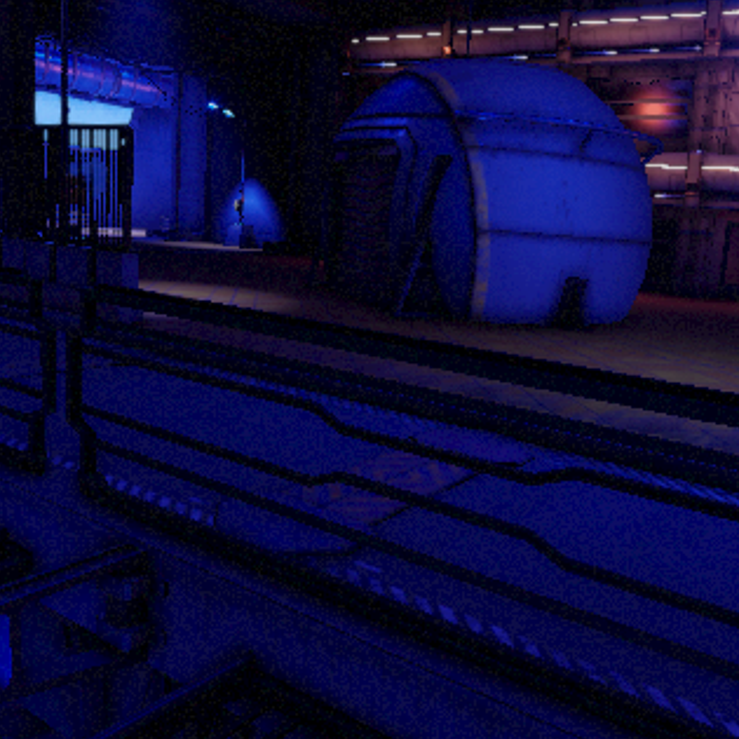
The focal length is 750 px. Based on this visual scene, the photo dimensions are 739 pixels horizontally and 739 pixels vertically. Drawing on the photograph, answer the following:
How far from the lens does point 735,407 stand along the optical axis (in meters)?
2.31

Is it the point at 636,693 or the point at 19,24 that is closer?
the point at 636,693

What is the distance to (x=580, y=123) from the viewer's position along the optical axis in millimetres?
13034

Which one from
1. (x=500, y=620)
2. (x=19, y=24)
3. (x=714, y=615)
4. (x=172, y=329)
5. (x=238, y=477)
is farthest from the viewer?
(x=19, y=24)

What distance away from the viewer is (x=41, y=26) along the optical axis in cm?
2650

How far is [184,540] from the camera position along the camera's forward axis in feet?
13.6

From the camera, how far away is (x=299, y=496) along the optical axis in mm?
5144

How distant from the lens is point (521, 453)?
6.27 metres

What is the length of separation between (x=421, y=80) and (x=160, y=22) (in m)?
17.2

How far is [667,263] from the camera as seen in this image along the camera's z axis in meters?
24.9

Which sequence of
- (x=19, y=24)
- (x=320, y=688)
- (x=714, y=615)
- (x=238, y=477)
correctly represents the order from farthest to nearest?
(x=19, y=24) > (x=238, y=477) > (x=320, y=688) > (x=714, y=615)

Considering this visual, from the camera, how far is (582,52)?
25014mm

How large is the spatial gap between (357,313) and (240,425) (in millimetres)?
7611

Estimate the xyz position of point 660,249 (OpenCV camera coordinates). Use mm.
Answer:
(10209, -4182, 25017)

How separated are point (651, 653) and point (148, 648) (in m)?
2.57

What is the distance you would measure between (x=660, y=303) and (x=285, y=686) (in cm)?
1943

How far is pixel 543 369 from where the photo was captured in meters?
2.74

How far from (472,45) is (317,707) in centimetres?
2774

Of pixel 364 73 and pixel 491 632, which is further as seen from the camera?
pixel 364 73

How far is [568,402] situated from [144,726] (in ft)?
18.6

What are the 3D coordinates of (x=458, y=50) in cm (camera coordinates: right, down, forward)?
(348, -1209, 2771)

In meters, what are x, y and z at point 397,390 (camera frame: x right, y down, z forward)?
(0.14, 0.08, 3.18)
